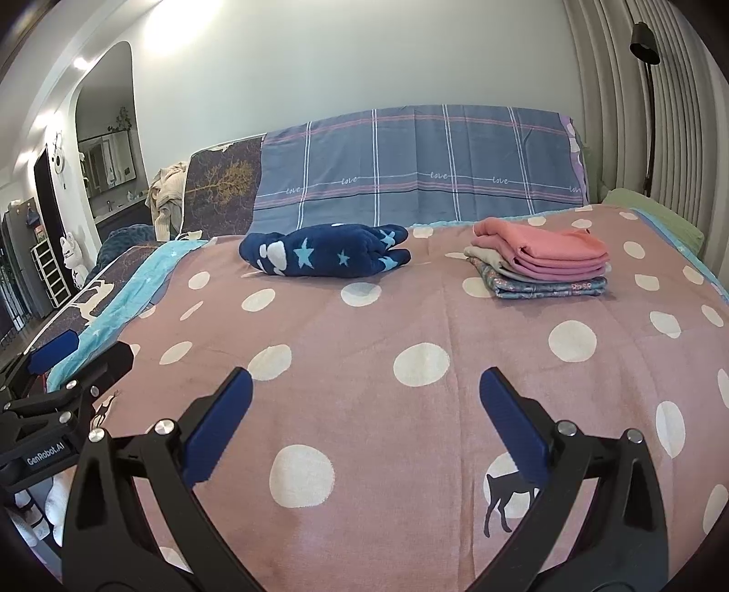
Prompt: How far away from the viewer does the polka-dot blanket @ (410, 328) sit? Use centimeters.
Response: 37.6 centimeters

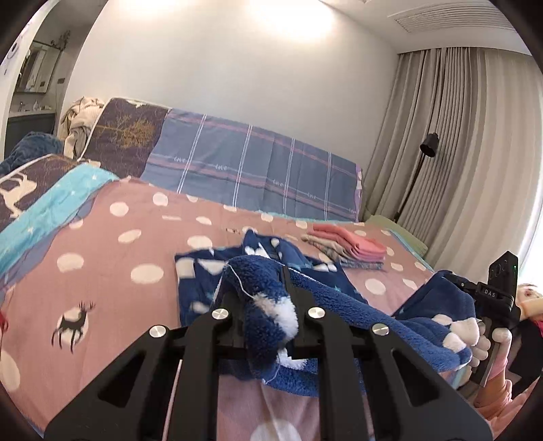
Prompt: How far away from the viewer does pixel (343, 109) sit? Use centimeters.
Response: 144.8 centimeters

